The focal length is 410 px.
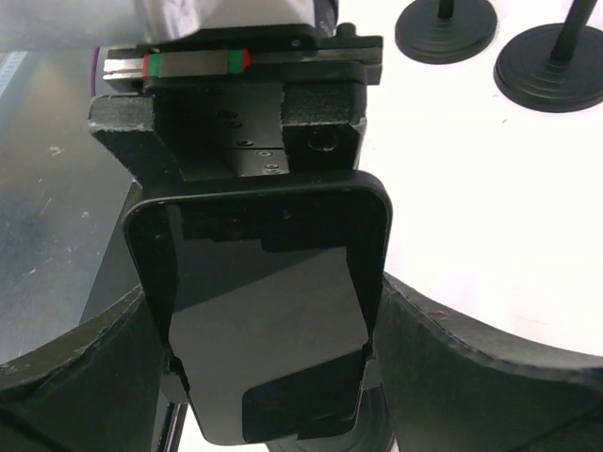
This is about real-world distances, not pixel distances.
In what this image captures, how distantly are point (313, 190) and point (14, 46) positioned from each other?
0.07m

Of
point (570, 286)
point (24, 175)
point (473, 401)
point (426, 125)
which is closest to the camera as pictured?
point (473, 401)

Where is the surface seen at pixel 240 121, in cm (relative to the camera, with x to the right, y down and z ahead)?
(-1.9, -3.2, 12.2)

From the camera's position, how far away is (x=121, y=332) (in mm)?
89

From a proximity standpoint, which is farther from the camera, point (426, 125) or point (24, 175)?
point (24, 175)

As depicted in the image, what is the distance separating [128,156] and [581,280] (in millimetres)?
358

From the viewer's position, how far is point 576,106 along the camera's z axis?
408 mm

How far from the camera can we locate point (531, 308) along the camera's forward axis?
0.34 metres

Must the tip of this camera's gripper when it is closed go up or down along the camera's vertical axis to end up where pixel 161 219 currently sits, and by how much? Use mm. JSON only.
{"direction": "up", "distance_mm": 21}

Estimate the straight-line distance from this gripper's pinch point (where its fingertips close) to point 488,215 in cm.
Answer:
29.5

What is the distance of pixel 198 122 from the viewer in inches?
4.85

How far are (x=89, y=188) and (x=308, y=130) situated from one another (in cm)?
47.9

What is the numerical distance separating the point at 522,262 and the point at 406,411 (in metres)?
0.28

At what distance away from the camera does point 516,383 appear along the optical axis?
74mm

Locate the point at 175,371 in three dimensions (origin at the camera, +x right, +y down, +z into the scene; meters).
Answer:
(-0.043, 0.050, 0.135)

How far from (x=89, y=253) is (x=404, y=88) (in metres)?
0.41

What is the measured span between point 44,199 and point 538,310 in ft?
1.84

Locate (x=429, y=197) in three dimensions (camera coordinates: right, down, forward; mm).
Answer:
(122, -28, 400)

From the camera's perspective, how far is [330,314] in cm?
12.8

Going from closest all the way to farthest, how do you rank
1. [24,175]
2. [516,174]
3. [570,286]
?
[570,286]
[516,174]
[24,175]

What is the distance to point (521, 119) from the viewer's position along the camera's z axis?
16.60 inches

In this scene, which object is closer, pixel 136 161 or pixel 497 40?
pixel 136 161

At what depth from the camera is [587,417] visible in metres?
0.06

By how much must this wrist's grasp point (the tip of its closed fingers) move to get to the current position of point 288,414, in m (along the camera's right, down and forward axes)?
(0.007, 0.055, 0.010)

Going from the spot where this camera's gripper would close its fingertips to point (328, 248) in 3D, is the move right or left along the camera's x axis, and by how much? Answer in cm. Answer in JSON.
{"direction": "right", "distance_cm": 1.9}

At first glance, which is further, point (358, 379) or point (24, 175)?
point (24, 175)

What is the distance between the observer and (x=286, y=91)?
0.10 metres
